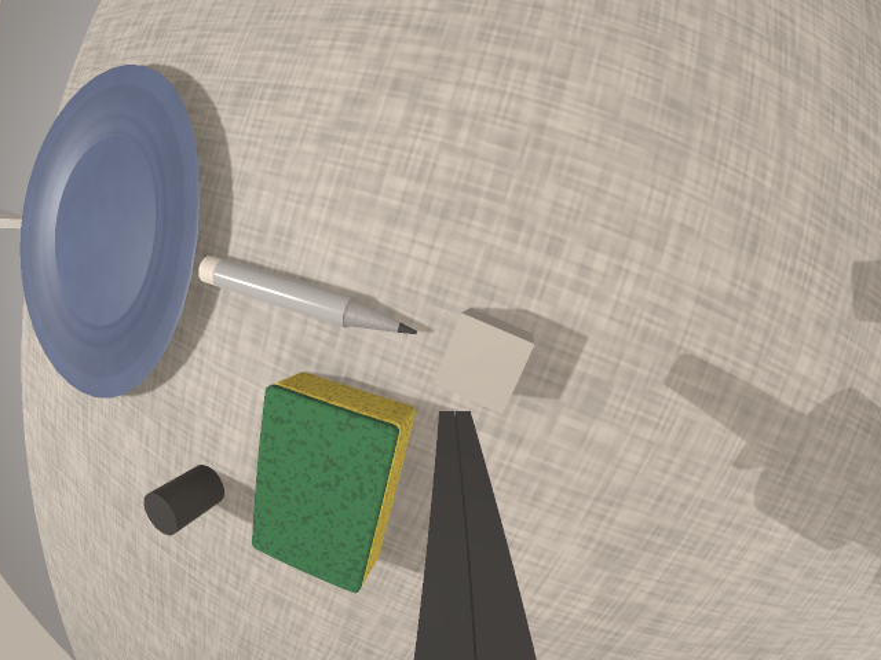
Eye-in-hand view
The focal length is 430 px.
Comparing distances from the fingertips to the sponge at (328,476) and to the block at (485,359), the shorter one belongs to the block.
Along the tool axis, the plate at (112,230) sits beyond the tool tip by 18.8 cm.
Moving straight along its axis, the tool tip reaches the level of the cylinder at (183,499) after 5.9 cm.
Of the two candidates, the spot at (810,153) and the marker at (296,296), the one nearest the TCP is the marker at (296,296).
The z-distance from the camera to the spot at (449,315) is 21.3 cm.
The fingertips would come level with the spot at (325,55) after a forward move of 18.9 cm.
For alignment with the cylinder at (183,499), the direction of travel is left.
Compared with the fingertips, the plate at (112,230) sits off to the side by 23.7 cm left.
